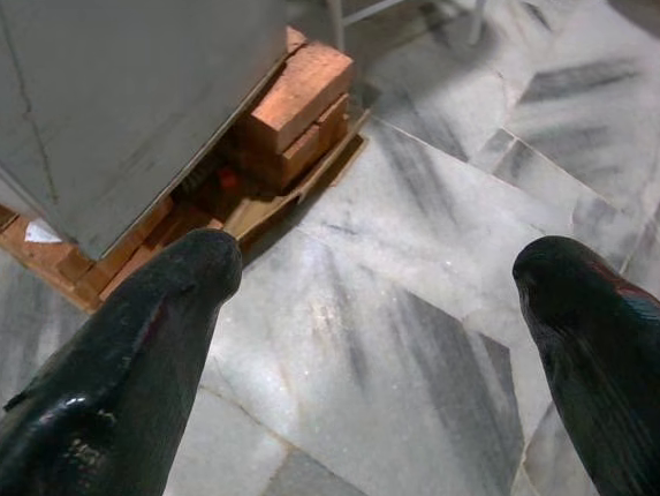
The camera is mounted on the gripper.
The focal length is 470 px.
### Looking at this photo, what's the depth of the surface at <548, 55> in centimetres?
Its depth is about 105.6 centimetres.

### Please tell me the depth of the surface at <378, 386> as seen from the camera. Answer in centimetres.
It's roughly 74.1 centimetres from the lens.

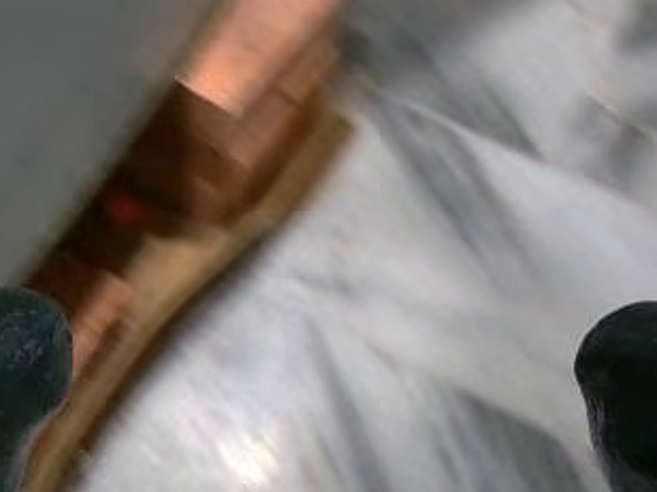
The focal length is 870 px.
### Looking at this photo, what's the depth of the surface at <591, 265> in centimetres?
Its depth is about 93.7 centimetres.

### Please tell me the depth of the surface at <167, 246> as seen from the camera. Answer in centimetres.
It's roughly 85.2 centimetres from the lens.

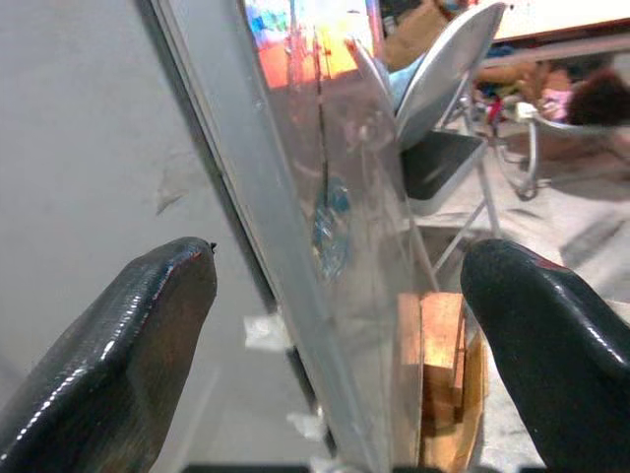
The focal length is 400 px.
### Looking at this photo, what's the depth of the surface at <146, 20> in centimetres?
Its depth is about 18.1 centimetres.

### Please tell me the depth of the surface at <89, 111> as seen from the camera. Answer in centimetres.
It's roughly 21.1 centimetres from the lens.

